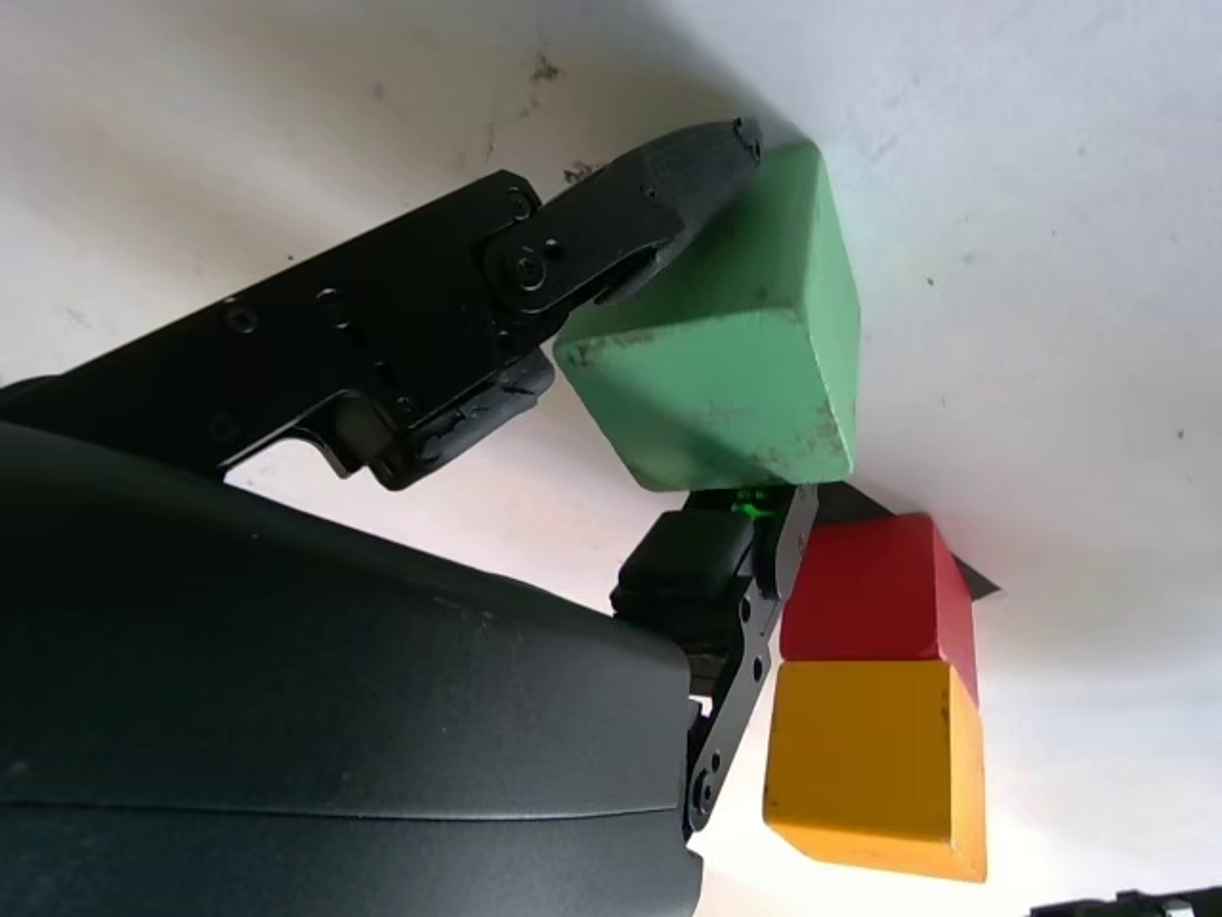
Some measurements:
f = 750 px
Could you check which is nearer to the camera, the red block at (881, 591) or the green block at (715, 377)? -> green block
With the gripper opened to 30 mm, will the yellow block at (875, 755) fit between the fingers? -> no
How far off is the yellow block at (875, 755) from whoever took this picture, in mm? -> 192
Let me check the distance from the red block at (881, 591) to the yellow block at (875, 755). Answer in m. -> 0.048
